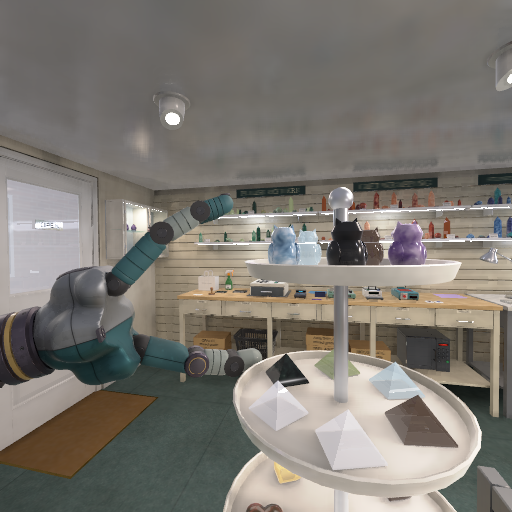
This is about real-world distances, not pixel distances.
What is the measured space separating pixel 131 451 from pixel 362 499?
199.3 centimetres

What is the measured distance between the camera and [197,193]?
3.29 meters

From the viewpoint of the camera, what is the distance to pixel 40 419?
2.05 metres

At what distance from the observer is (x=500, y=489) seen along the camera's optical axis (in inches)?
14.46

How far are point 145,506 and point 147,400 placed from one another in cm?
106.8

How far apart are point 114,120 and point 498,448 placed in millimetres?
3212

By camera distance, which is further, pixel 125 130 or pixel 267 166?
pixel 267 166

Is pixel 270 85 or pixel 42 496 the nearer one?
pixel 270 85

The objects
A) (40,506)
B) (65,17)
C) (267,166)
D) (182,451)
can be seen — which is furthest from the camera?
(267,166)

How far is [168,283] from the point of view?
3425 millimetres

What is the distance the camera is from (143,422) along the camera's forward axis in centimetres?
209.3

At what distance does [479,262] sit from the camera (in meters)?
2.64

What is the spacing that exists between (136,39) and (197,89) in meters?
0.35

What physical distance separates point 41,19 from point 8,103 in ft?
2.51

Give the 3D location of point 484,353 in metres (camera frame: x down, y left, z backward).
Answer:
(0.956, -2.242, -2.650)

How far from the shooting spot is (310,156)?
2.24 metres

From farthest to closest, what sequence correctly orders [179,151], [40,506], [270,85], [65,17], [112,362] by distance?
[179,151]
[40,506]
[270,85]
[65,17]
[112,362]

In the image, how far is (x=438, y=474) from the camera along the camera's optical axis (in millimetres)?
194

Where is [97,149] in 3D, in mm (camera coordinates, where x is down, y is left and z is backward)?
(-807, 1201, -2046)

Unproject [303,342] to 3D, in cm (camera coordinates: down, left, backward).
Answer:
(97.5, -53.5, -304.4)

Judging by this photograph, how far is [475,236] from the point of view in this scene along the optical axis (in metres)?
2.64

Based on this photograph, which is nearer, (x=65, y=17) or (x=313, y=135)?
(x=65, y=17)

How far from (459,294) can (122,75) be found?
124.58 inches
